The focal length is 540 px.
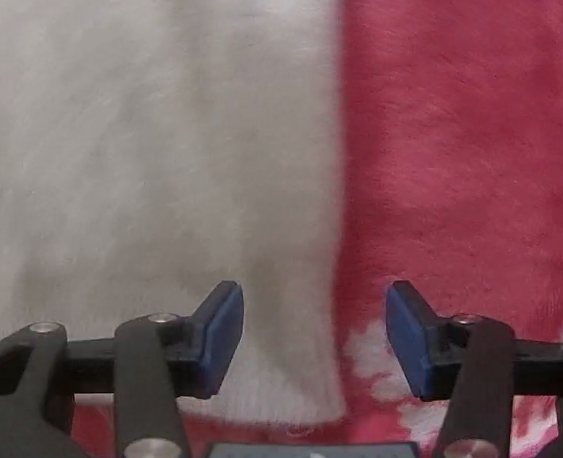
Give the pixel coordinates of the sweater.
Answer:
(100, 100)

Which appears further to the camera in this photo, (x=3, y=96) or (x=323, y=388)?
(x=3, y=96)

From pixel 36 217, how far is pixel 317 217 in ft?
0.508

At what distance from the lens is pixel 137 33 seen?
9.72 inches

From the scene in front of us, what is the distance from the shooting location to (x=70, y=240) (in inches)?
9.76

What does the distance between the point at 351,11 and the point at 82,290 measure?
0.177 m

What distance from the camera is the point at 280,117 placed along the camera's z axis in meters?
0.203

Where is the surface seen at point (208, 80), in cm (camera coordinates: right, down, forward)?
(-3.1, -6.2, 21.9)

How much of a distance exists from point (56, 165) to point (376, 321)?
174mm

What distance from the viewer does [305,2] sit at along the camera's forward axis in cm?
21.3

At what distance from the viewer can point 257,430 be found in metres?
0.202

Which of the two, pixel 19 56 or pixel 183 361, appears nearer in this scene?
pixel 183 361

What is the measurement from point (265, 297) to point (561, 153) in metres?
0.125

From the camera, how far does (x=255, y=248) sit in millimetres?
200

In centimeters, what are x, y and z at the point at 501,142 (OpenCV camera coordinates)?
(8.5, -3.2, 19.4)

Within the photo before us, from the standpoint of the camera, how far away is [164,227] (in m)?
0.224

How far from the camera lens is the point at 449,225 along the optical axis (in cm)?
19.9

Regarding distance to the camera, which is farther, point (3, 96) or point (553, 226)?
point (3, 96)
